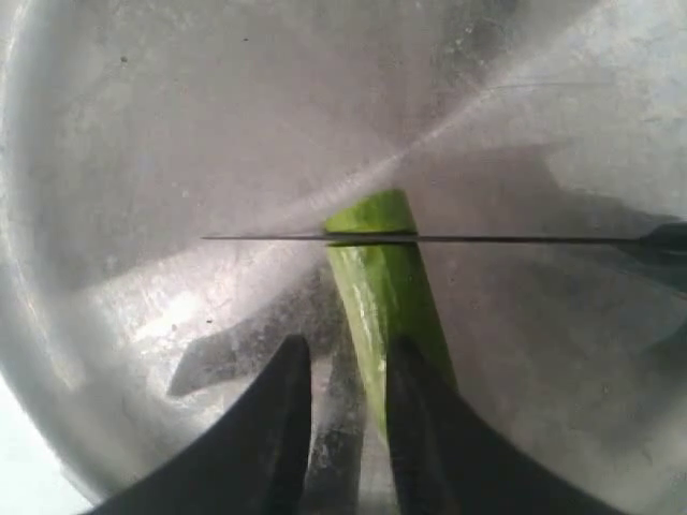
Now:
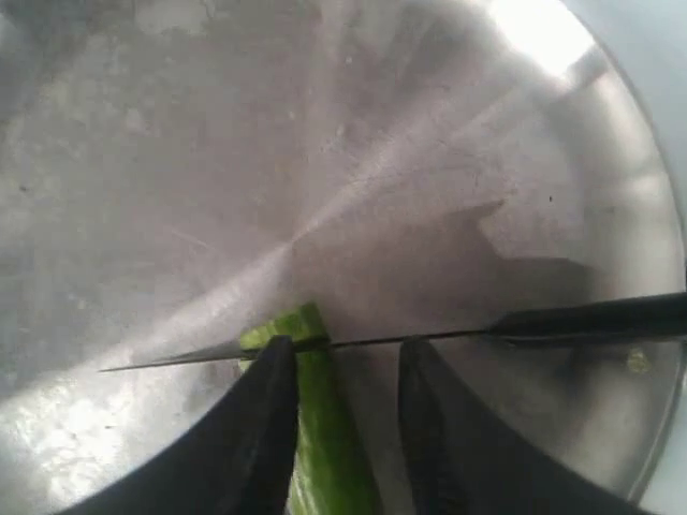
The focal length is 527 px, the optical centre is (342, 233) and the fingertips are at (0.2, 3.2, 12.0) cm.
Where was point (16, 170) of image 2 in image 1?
[116, 37]
